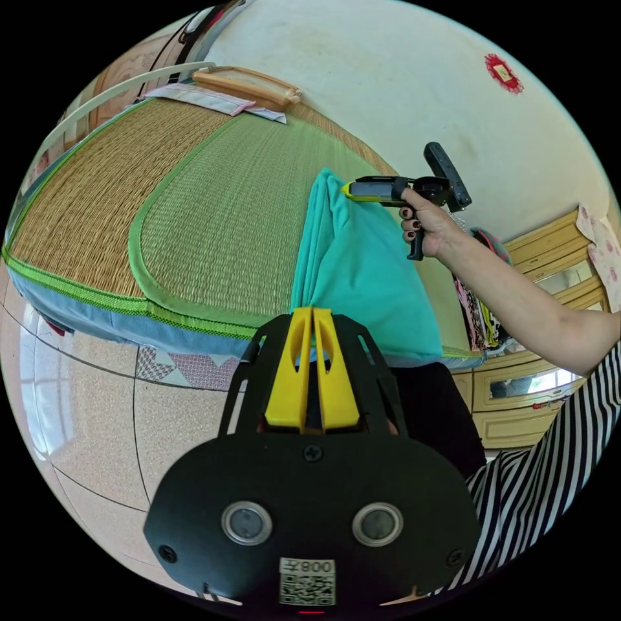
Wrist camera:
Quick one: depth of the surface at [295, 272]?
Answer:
23.5 centimetres
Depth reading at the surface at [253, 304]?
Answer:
20.7 centimetres
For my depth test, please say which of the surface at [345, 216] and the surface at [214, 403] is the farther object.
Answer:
the surface at [214, 403]
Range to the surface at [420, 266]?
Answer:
55.9 centimetres
